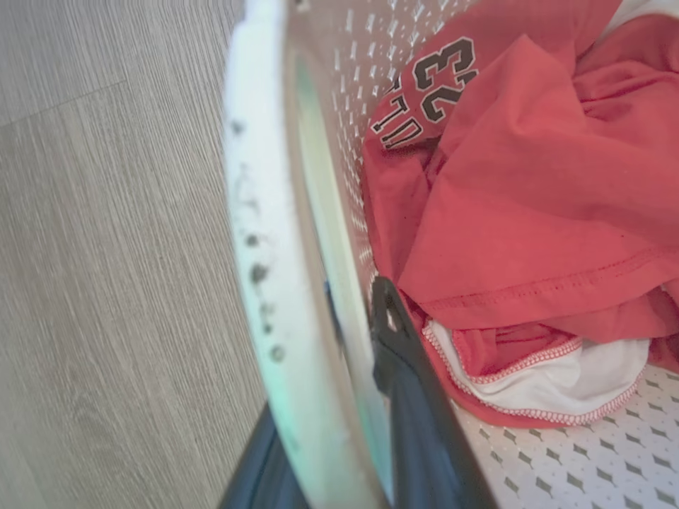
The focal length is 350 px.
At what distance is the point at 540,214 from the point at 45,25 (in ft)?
1.224

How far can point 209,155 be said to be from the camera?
0.258 metres

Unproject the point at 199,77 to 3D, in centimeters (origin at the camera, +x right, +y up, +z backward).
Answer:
(-10.3, 13.1, -25.6)

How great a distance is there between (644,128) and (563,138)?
0.064 metres

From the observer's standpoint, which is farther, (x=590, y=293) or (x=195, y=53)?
(x=195, y=53)

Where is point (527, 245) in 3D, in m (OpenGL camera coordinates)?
(0.074, 0.004, -0.129)

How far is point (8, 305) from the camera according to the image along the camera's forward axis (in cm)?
27.9

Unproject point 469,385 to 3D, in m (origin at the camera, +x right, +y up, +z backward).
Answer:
(0.059, -0.059, -0.152)

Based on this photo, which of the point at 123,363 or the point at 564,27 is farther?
the point at 123,363

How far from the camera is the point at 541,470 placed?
0.457ft

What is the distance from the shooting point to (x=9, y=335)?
0.282 meters

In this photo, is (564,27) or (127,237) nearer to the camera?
(564,27)

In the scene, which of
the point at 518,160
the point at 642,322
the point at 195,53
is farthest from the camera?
the point at 195,53

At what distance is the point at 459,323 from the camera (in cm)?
14.5

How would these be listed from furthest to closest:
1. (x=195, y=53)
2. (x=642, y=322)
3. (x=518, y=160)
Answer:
(x=195, y=53) → (x=642, y=322) → (x=518, y=160)

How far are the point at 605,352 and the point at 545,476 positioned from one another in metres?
0.066

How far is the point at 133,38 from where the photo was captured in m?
0.259

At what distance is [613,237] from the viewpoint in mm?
122

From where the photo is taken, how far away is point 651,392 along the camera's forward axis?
0.160 metres

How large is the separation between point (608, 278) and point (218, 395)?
0.262 meters

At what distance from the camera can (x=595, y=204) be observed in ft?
0.376

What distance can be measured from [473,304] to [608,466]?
91 mm

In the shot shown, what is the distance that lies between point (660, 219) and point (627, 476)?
0.105m
